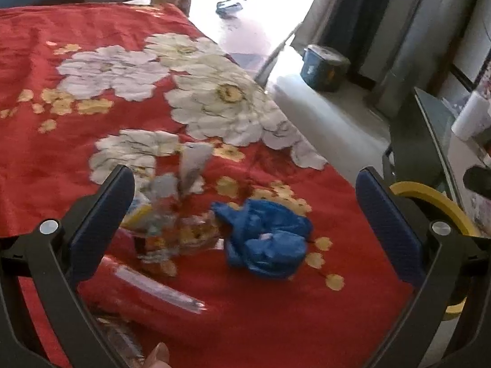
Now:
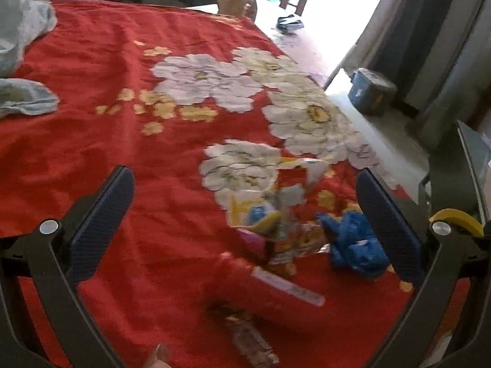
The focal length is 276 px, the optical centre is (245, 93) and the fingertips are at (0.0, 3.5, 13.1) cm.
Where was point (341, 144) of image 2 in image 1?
[255, 123]
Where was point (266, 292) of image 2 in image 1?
[131, 294]
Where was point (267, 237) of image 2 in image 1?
[137, 233]
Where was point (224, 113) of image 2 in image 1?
[121, 102]
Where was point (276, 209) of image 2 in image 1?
[149, 201]
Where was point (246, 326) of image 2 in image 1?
[118, 330]
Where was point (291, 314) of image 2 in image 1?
[162, 320]
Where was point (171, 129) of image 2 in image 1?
[65, 124]
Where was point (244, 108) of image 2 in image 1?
[144, 95]
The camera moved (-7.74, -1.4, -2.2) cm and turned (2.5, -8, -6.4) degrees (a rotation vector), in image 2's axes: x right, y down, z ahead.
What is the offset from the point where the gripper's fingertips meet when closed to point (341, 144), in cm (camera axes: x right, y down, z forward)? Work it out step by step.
Match in image 1: (255, 123)
Lens distortion: too large to triangulate
Estimated depth ~ 35.8 cm
Right of the camera ~ 13.2 cm
Down from the camera ~ 7.0 cm
From the fingertips = (right, down, depth) - fingertips = (13.2, 7.0, 35.8) - (0.0, 3.5, 13.1) = (13.2, 3.5, 22.7) cm
Is that point where the fingertips would close? no
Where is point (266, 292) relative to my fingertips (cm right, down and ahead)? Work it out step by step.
Match in image 1: (131, 294)
Lens distortion: too large to triangulate
Estimated depth ~ 14.6 cm
Right of the camera ~ 1.4 cm
Down from the camera ~ 13.1 cm
From the fingertips = (right, down, depth) - fingertips = (1.4, 13.1, 14.6) - (0.0, 3.5, 13.1) = (1.4, 9.6, 1.5) cm
Is that point where the fingertips would close? no
